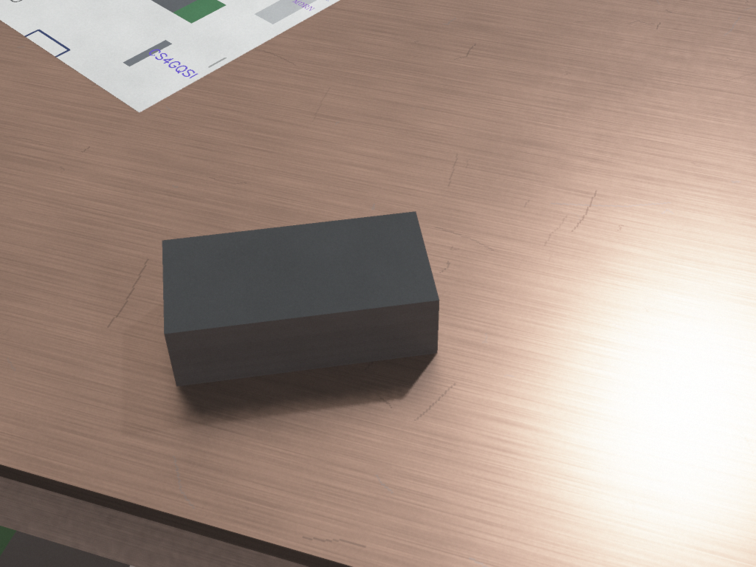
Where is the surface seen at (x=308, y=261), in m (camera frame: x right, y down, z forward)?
(-0.018, -0.006, 0.279)

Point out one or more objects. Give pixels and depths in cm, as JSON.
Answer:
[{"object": "block", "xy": [297, 298], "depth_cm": 27.0}]

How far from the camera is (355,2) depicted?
1.324 ft

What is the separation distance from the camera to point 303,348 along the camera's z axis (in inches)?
10.81

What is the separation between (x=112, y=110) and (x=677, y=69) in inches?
7.53

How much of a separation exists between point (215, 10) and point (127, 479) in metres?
0.205

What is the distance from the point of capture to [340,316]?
0.879 ft

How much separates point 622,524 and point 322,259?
3.87 inches

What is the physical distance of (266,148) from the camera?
0.344 m

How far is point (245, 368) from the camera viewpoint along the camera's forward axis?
0.277 m

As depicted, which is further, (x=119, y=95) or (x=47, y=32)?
(x=47, y=32)

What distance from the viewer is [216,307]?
26.9cm

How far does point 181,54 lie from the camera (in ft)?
1.251

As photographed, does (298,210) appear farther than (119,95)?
No

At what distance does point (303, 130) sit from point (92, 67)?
8.3 cm

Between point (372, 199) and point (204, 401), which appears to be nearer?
point (204, 401)

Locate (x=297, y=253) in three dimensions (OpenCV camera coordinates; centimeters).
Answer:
(-2.1, -0.8, 28.2)

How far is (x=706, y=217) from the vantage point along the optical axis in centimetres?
31.9
